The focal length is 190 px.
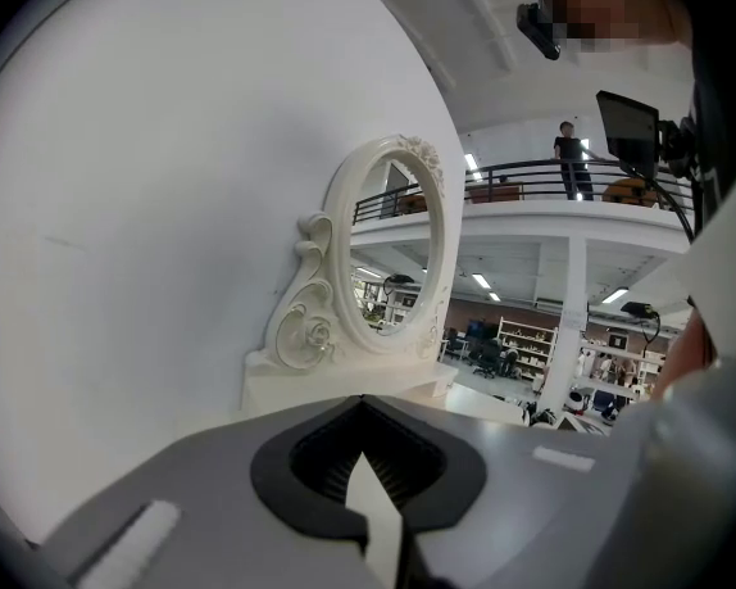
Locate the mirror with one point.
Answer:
[385, 253]

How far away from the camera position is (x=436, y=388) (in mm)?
614

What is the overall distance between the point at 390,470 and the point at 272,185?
16.82 inches

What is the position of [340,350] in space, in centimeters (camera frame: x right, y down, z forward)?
(-6.4, 13.2, 43.7)

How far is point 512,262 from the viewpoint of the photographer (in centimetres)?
343.5

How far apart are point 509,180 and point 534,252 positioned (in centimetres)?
125.8

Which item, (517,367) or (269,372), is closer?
(269,372)

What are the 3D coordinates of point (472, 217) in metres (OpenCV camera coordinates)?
(1.565, -1.161, 2.633)

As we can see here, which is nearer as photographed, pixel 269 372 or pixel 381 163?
pixel 269 372

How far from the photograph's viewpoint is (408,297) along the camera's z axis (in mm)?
4069

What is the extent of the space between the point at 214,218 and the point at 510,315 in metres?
6.841

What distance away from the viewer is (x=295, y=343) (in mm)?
348

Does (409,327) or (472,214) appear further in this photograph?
(472,214)

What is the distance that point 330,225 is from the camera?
36.0 cm

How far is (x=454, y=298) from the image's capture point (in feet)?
19.399

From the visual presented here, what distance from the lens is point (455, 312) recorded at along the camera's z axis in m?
5.940

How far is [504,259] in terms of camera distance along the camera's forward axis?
3.479 meters

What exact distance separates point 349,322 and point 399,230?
3.497 meters
